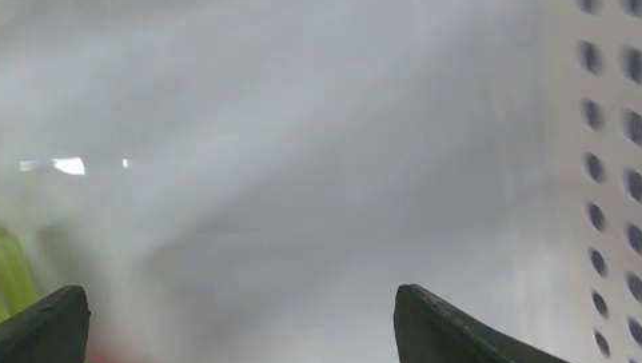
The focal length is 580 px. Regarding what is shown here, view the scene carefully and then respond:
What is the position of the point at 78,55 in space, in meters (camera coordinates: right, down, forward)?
(-0.067, -0.035, 0.153)

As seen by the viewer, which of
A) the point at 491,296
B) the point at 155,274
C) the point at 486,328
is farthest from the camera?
the point at 491,296

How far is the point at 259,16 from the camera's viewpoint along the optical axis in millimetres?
159

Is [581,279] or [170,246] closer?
[170,246]

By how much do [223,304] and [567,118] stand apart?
120 millimetres

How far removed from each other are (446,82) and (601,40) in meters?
0.041

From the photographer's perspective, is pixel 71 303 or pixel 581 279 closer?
pixel 71 303

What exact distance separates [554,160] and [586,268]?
0.037 meters

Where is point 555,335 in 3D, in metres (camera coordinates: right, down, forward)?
(0.080, 0.053, 0.205)

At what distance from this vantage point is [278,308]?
18.9 centimetres

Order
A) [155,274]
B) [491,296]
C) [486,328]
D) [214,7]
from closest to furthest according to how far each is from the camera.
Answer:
1. [486,328]
2. [214,7]
3. [155,274]
4. [491,296]

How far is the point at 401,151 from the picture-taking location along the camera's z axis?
0.585ft

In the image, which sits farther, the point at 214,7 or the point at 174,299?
the point at 174,299

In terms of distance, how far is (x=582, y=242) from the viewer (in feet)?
0.628

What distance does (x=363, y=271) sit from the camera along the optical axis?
0.189 metres

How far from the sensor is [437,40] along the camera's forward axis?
169 millimetres

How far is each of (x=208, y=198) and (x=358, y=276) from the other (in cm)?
5.5

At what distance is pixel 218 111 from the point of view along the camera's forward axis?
0.541ft

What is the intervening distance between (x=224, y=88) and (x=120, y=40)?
31mm

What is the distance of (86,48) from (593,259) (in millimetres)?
165

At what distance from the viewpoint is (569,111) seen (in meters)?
0.182

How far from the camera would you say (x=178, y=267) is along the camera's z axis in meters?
0.178

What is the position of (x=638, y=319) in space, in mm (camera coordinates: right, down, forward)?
(95, 42, 184)
